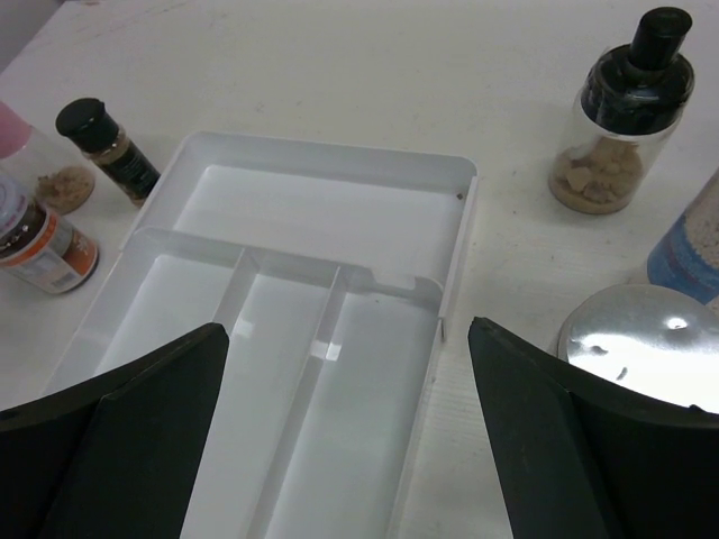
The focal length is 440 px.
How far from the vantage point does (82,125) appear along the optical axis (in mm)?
342

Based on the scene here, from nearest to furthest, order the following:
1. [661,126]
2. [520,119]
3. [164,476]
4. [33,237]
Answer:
1. [164,476]
2. [661,126]
3. [33,237]
4. [520,119]

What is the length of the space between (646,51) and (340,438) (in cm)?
29.7

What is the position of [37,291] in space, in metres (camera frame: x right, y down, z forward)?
(-0.301, 0.017, 0.406)

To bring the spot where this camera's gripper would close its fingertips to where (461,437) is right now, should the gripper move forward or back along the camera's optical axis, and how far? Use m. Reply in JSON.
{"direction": "forward", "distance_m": 0.136}

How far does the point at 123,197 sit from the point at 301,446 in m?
0.32

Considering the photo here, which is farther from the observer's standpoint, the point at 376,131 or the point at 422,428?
the point at 376,131

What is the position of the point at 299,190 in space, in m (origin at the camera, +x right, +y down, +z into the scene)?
(-0.057, -0.076, 0.405)

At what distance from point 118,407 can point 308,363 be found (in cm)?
23.0

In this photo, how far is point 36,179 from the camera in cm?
41.1

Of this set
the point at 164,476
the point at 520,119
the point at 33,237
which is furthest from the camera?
the point at 520,119

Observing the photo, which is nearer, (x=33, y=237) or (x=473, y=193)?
(x=473, y=193)

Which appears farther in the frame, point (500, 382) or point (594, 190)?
point (594, 190)

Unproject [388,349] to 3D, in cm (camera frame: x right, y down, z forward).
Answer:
(1.9, 5.5, 31.8)

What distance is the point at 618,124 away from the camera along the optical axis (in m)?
0.27

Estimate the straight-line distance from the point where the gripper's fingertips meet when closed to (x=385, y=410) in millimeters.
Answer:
167

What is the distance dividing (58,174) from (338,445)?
0.37 meters

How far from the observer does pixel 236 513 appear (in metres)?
0.28

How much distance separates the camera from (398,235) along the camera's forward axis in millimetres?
364

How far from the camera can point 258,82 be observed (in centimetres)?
49.5

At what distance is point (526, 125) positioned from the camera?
39.9cm

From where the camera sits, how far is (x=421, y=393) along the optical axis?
0.893 feet

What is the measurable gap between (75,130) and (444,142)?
1.007 ft

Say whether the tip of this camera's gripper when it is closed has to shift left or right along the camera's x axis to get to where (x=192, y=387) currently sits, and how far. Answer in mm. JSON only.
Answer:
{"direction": "left", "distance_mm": 41}

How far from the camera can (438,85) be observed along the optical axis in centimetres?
44.2

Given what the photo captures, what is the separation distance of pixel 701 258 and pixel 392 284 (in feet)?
0.61

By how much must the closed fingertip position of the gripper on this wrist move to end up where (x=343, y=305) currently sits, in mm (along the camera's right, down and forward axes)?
(-9, 6, 191)
